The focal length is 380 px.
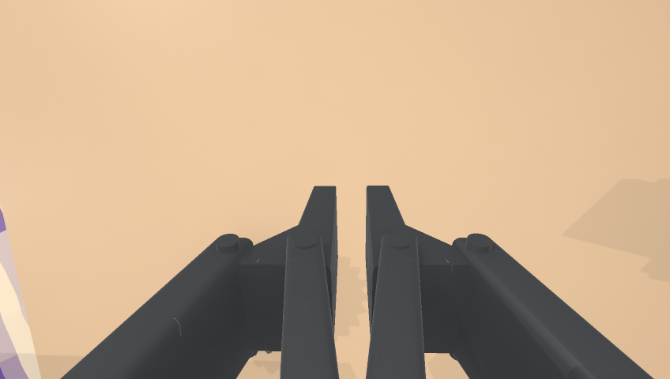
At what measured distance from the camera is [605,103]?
0.153 m

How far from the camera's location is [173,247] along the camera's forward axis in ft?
0.527

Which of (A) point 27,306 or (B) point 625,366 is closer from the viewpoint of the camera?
(B) point 625,366

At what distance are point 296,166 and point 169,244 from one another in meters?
0.063

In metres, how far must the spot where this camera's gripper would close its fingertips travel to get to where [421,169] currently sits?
0.061

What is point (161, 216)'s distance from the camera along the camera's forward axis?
0.528 feet

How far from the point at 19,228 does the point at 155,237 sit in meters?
0.059

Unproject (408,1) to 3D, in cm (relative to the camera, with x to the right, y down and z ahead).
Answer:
(3.0, -7.7, 15.6)

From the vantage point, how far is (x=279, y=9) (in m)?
0.159

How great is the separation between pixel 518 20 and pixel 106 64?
171mm

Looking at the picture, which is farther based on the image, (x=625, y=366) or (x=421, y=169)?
(x=421, y=169)

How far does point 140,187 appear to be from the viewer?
16.1cm

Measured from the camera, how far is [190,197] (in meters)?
0.160

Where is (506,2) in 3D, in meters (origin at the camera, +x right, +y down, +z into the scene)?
(0.069, -0.075, 0.155)

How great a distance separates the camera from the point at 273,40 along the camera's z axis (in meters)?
0.159

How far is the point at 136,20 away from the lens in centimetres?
16.1

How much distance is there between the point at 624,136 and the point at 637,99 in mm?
15

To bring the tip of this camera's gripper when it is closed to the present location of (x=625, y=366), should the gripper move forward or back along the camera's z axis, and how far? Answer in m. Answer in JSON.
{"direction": "back", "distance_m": 0.057}

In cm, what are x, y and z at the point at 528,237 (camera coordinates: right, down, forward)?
(7.8, 1.9, 15.4)

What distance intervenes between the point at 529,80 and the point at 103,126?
17.7 cm

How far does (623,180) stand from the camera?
0.153 m

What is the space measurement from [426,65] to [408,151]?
35 millimetres

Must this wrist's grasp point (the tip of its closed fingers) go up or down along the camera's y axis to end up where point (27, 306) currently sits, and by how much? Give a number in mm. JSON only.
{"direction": "down", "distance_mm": 40}

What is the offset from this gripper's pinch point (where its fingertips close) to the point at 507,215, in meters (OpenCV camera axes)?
(0.065, 0.001, 0.048)
